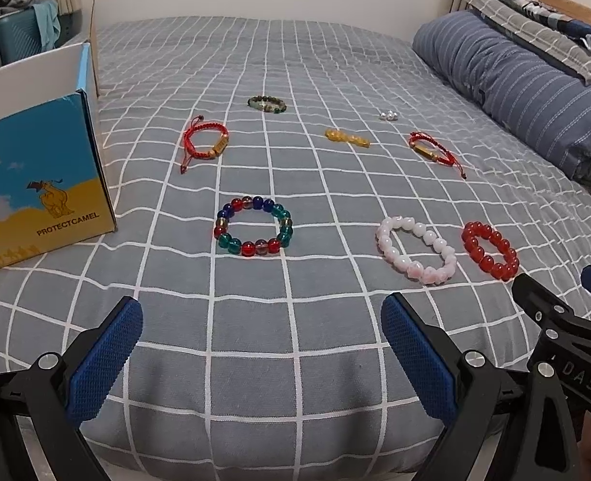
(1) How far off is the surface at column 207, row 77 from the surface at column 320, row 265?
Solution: My estimate is 0.494 metres.
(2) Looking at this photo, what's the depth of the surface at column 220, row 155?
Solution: That's 0.289 metres.
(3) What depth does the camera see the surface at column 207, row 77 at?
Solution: Depth: 0.511 metres.
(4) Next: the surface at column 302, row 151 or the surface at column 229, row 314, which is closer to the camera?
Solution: That would be the surface at column 229, row 314.
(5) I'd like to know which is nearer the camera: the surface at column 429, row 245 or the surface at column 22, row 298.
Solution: The surface at column 22, row 298.
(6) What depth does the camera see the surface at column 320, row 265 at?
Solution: The camera is 0.209 metres from the surface at column 320, row 265.
